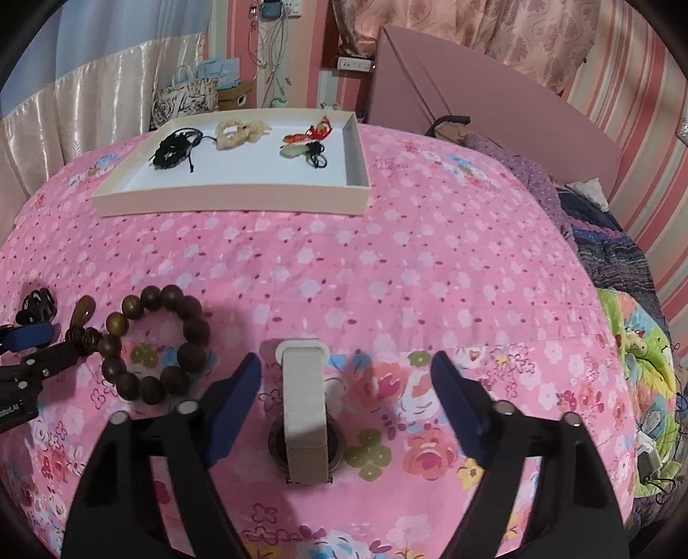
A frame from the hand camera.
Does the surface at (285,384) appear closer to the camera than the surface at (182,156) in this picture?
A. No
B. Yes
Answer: B. Yes
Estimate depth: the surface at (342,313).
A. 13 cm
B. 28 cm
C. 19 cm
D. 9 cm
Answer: C. 19 cm
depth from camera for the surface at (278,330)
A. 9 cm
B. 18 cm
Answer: B. 18 cm
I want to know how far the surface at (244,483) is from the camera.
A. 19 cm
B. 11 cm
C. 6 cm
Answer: B. 11 cm
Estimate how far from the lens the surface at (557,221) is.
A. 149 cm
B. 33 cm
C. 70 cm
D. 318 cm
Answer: C. 70 cm
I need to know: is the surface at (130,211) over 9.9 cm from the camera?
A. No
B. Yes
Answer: B. Yes
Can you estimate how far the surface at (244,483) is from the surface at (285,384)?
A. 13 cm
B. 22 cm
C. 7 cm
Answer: C. 7 cm
